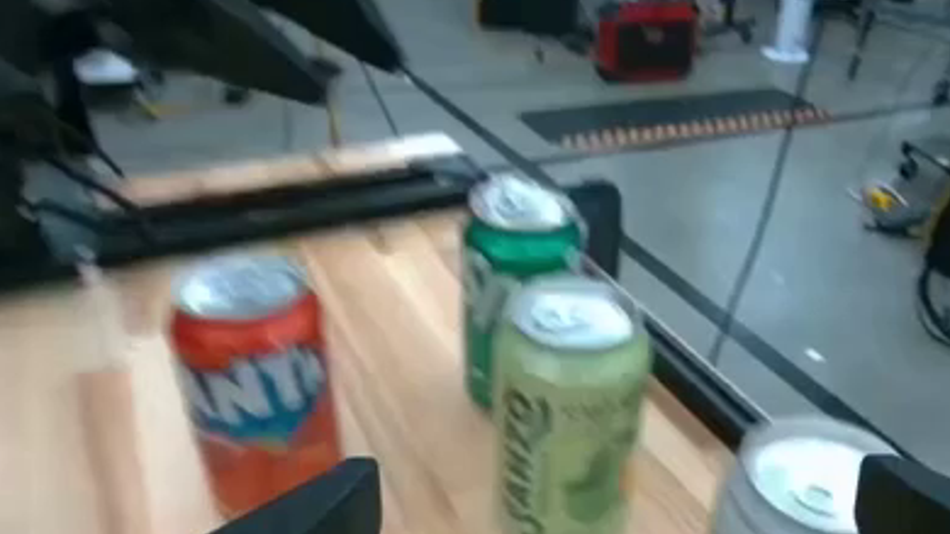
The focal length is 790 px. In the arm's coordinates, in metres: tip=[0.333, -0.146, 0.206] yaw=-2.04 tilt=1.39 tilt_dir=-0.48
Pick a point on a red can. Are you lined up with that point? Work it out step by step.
Red can: pixel (249, 345)
Where the gripper would land, going straight down: below the picture
Gap right in the picture ≈ -0.130 m
Gap up in the picture ≈ 0.190 m
Picture right, in the arm's axes = (cos(yaw), sin(yaw)) = (cos(-2.04), sin(-2.04)) = (-0.452, -0.892)
Picture up, in the arm's axes = (-sin(yaw), cos(yaw)) = (0.892, -0.452)
Move = gap right · picture right + gap up · picture up = -0.130 · (-0.452, -0.892) + 0.190 · (0.892, -0.452) = (0.228, 0.030) m
Goal = tip + move = (0.333, -0.146) + (0.228, 0.030) = (0.561, -0.116) m
Distance to move = √(0.228² + 0.030²) = 0.230 m
Lined up (within 0.02 m)? 0.230 ≥ 0.02, so no
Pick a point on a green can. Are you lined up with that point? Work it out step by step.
Green can: pixel (573, 352)
Where the gripper would land, going straight down: below the picture
Gap right in the picture ≈ 0.001 m
Gap up in the picture ≈ 0.180 m
Picture right, in the arm's axes = (cos(yaw), sin(yaw)) = (cos(-2.04), sin(-2.04)) = (-0.452, -0.892)
Picture up, in the arm's axes = (-sin(yaw), cos(yaw)) = (0.892, -0.452)
Move = gap right · picture right + gap up · picture up = 0.001 · (-0.452, -0.892) + 0.180 · (0.892, -0.452) = (0.160, -0.082) m
Goal = tip + move = (0.333, -0.146) + (0.160, -0.082) = (0.493, -0.228) m
Distance to move = √(0.160² + (-0.082)²) = 0.180 m
Lined up (within 0.02 m)? 0.180 ≥ 0.02, so no
